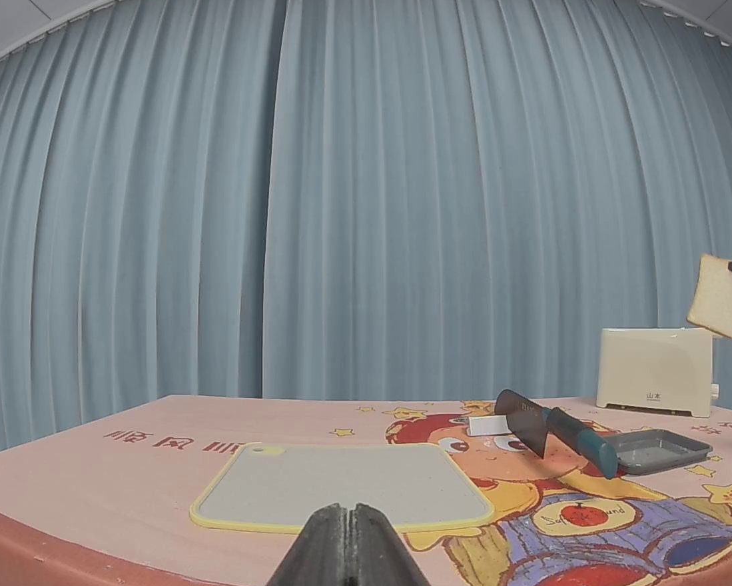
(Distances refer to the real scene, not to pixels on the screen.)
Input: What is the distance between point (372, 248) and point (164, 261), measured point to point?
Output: ~2.6 ft
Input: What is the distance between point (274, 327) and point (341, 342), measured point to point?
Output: ~0.8 ft
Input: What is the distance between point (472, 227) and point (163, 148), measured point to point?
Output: ~4.1 ft
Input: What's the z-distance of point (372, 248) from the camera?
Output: ~4.0 ft
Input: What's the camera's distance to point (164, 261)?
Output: ~4.0 ft
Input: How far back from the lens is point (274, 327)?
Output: ~3.8 ft
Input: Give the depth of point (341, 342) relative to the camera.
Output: ~4.0 ft
